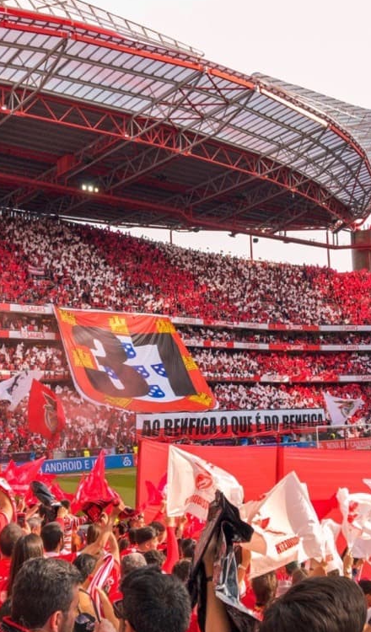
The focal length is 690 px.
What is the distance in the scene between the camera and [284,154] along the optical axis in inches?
1504

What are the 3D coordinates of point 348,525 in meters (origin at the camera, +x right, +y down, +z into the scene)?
(1.54, 1.97, 6.48)

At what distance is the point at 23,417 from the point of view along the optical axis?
106ft

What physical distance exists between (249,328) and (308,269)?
37.8 feet

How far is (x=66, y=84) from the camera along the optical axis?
29173 millimetres

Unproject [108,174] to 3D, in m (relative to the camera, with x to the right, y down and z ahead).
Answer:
(-4.24, -7.81, 38.29)

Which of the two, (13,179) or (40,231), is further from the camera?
(40,231)

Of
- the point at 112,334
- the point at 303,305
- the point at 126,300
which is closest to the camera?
the point at 112,334

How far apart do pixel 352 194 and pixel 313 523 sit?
42.8m

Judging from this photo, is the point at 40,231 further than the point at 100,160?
Yes

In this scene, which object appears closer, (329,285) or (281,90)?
(281,90)

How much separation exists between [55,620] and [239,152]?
35.7 m

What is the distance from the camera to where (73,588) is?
3323 mm

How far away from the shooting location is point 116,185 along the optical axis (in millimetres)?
37558

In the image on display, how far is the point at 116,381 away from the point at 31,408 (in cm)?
887

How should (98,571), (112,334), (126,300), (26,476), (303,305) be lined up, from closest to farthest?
(98,571) → (26,476) → (112,334) → (126,300) → (303,305)

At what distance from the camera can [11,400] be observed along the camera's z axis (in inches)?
1044

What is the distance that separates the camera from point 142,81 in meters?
28.8

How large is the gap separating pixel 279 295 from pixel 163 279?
10.8 m

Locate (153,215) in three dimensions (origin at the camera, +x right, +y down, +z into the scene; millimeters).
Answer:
(-2190, -6800, 46948)

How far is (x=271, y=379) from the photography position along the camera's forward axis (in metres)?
47.5

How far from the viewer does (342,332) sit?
178ft

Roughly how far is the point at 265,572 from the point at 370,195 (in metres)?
46.0
